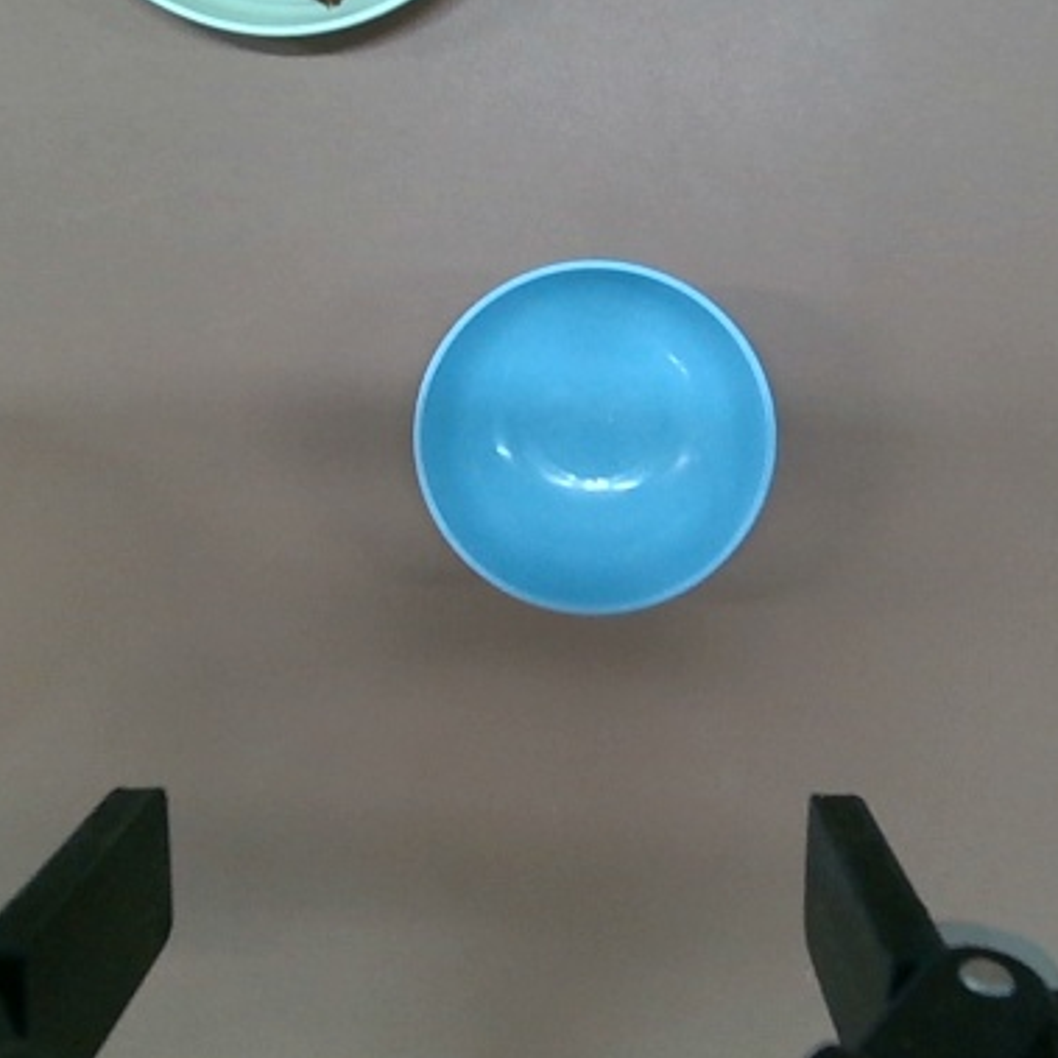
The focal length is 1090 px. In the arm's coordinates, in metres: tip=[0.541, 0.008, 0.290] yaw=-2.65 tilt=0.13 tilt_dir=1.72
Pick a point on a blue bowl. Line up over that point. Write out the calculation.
Blue bowl: at (593, 408)
Where the gripper would land: (567, 412)
Offset right in the picture ~ 0.011 m
Offset up in the picture ~ 0.001 m
Picture right, in the arm's axes = (cos(yaw), sin(yaw)) = (cos(-2.65), sin(-2.65)) = (-0.882, -0.472)
Picture up, in the arm's axes = (-sin(yaw), cos(yaw)) = (0.472, -0.882)
Move = offset right * picture right + offset up * picture up = 0.011 * (-0.882, -0.472) + 0.001 * (0.472, -0.882) = (-0.009, -0.006) m
Goal = tip + move = (0.541, 0.008) + (-0.009, -0.006) = (0.532, 0.002) m
Distance to move = sqrt((-0.009)**2 + (-0.006)**2) = 0.011 m
Already lined up (within 0.02 m)? 0.011 < 0.02, so yes
